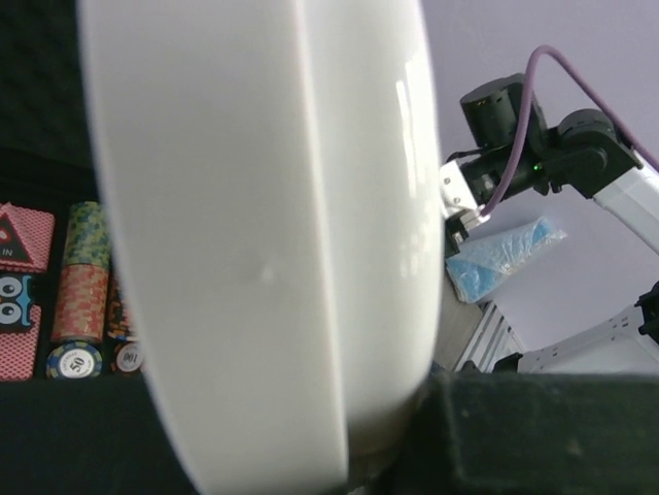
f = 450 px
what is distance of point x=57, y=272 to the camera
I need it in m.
approx. 0.427 metres
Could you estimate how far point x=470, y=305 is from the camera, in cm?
approx. 92.0 centimetres
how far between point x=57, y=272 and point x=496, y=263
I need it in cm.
approx. 72.6 centimetres
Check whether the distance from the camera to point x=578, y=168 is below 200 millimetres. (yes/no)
no
